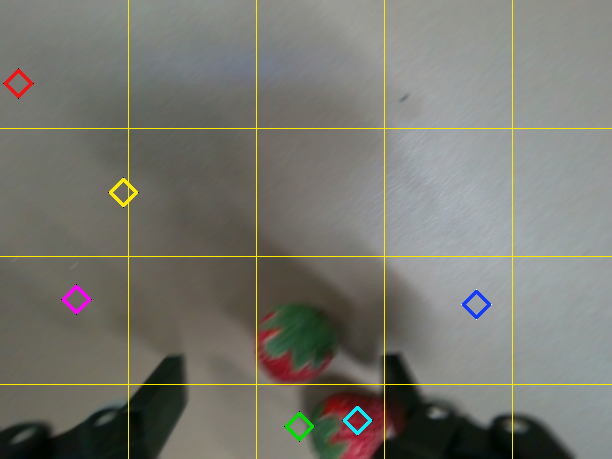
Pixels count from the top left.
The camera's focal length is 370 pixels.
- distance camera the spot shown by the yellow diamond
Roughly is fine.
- 150mm.
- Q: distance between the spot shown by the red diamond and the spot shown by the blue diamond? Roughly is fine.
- 202mm.
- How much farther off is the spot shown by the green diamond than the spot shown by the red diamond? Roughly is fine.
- 30mm.
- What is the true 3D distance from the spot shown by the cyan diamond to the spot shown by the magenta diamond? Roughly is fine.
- 132mm.
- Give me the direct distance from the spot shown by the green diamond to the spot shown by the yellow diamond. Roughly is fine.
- 130mm.
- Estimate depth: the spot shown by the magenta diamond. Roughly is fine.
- 163mm.
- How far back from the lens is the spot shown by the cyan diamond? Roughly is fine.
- 147mm.
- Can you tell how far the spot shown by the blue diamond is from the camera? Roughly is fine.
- 152mm.
